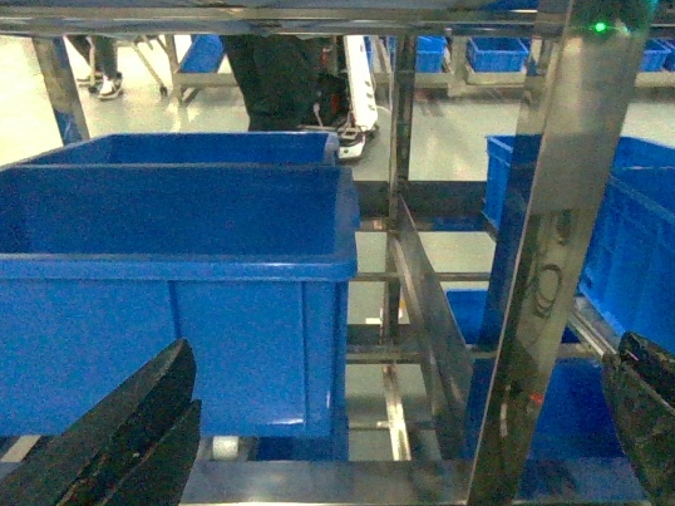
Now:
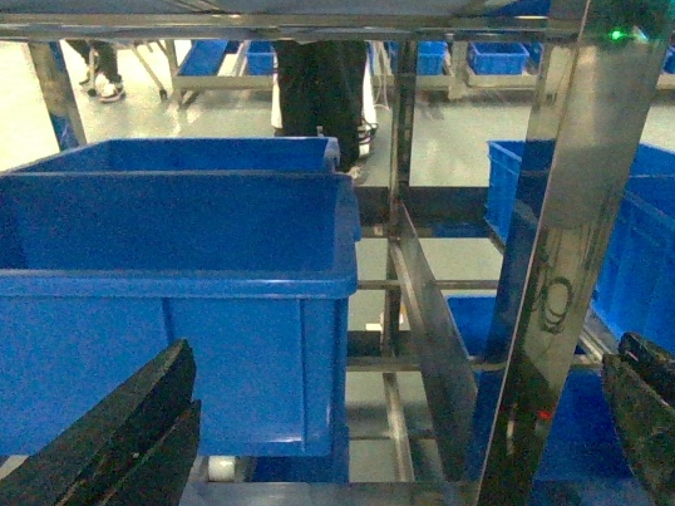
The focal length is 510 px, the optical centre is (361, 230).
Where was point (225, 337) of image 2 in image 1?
[228, 319]
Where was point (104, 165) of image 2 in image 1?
[108, 158]
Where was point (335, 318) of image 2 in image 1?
[336, 301]
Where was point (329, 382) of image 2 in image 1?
[329, 365]
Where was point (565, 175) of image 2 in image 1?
[552, 161]
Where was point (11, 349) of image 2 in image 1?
[22, 331]
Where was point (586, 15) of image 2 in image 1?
[571, 7]
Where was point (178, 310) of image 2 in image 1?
[183, 293]
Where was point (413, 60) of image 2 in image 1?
[412, 57]
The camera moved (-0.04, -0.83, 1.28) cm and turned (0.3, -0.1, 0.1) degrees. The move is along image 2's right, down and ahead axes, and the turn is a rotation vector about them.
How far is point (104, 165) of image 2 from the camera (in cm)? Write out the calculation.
Same point in image 1: (108, 158)
Lens distortion: small
Corrected for the turn = (108, 158) rotated by (-0.3, 0.1, -0.1) degrees = (109, 161)
Shift in x = 109 - 104 = 5 px, too small to triangulate
Estimated depth ~ 95.8 cm
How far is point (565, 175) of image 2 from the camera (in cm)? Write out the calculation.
Same point in image 1: (552, 161)
Lens distortion: small
Corrected for the turn = (552, 161) rotated by (-0.3, 0.1, -0.1) degrees = (553, 163)
Shift in x = 553 - 565 = -12 px
Pixels from centre = 553 - 361 = 192 px
Depth = (focal length * move right - pixels from centre * move ahead) / shift = (510 * (-0.04) - 192 * 1.28) / (-12) = (-20.4 - 245.76) / (-12) = -266.16 / (-12) = 22.2 cm
